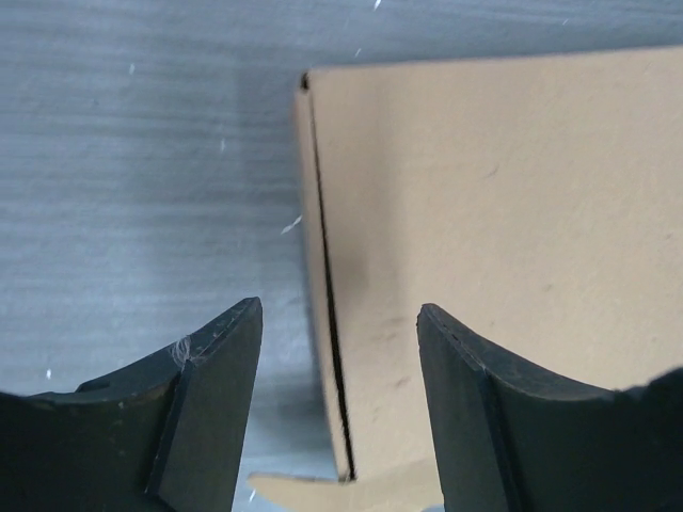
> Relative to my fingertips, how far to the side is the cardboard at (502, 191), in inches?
2.8in to the right
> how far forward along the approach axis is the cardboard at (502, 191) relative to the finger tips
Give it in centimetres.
5.7cm
